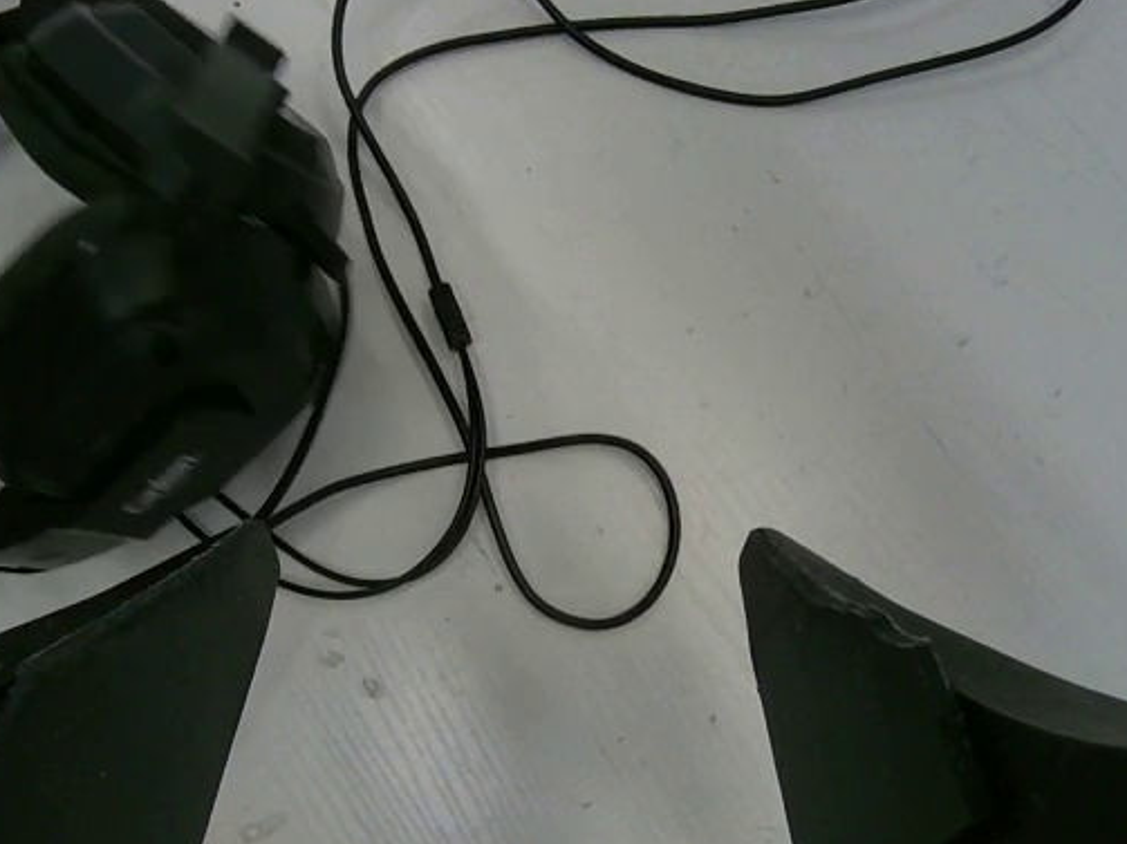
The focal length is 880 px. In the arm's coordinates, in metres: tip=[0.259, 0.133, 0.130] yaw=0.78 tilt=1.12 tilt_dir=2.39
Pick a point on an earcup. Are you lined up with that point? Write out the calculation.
Earcup: pixel (119, 350)
Where the gripper would land if lowered straight down: (553, 597)
Error right in the image ~ -0.090 m
Error up in the image ~ 0.047 m
Image right, in the arm's axes = (cos(yaw), sin(yaw)) = (cos(0.78), sin(0.78)) = (0.711, 0.703)
Image up, in the arm's axes = (-sin(yaw), cos(yaw)) = (-0.703, 0.711)
Move = error right * image right + error up * image up = -0.090 * (0.711, 0.703) + 0.047 * (-0.703, 0.711) = (-0.097, -0.030) m
Goal = tip + move = (0.259, 0.133) + (-0.097, -0.030) = (0.162, 0.103) m
Length of the move = sqrt((-0.097)**2 + (-0.030)**2) = 0.102 m
Lined up (within 0.02 m)? 0.102 >= 0.02, so no
